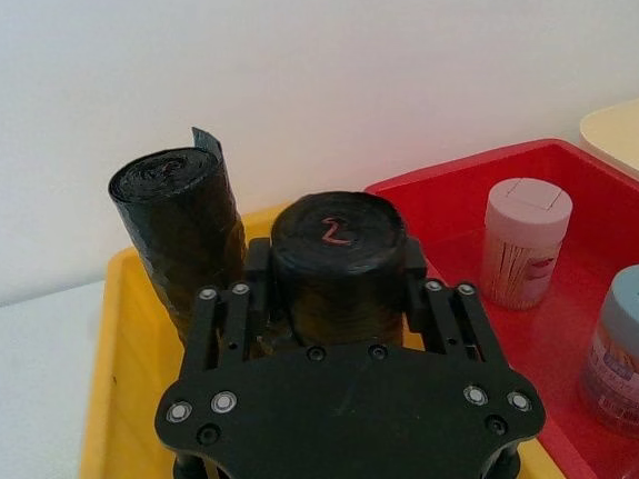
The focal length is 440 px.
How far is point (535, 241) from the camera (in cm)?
29.1
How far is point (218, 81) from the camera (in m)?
0.337
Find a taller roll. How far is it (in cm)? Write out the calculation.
Location: (338, 242)
Endpoints: (275, 268), (403, 268)
Apparent size = 403 − 275 = 128 px
Actual size ≈ 4.4 cm
Distance = focal length × actual size ÷ apparent size = 440 × 4.4 ÷ 128 = 15.1 cm
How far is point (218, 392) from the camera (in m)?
0.105
